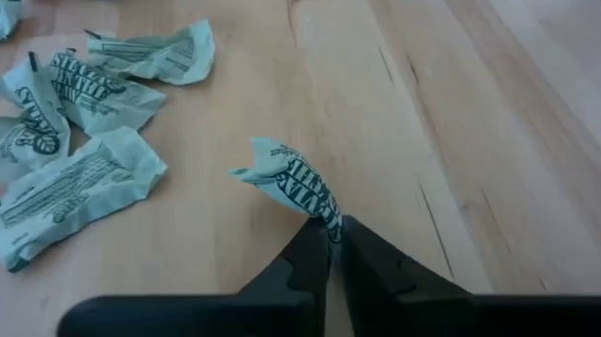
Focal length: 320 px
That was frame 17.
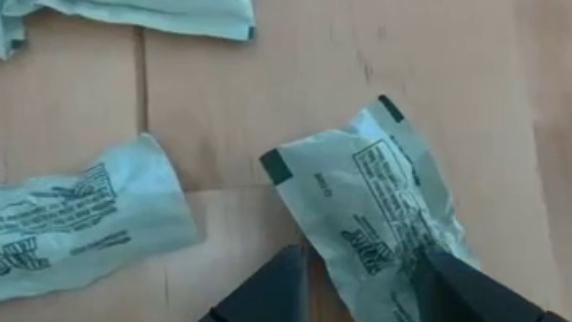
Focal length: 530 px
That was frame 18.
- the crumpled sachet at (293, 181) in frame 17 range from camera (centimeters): 9.8
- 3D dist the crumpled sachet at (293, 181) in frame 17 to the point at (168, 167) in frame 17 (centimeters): 5.4
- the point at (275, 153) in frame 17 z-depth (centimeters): 10.0
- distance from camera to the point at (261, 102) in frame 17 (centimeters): 13.9
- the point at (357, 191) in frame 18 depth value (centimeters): 10.1
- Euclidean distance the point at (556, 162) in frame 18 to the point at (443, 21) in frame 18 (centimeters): 4.1
